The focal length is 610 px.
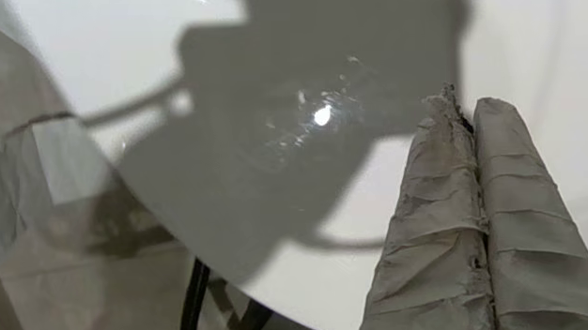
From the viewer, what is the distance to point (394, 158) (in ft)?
1.004

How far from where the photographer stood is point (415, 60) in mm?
285

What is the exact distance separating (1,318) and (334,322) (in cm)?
65.6

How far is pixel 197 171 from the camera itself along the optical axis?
0.311 meters

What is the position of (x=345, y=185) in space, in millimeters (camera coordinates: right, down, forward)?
(27, 10, 313)

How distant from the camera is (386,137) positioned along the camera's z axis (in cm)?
30.1

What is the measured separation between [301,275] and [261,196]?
53 millimetres

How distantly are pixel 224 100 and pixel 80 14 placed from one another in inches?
2.72

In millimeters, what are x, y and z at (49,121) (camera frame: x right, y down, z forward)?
(-275, -51, 765)

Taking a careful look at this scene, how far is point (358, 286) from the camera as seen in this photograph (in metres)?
0.339

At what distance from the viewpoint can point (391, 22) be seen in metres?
0.277

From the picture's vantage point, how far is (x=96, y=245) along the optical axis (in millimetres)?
859

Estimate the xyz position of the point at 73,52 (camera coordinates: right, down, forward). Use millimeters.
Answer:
(-94, -50, 288)

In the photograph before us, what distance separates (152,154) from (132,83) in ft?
0.116

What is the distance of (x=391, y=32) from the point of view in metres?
0.280

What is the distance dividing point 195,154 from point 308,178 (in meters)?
0.055

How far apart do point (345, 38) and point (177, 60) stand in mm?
76

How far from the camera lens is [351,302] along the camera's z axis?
0.344 meters
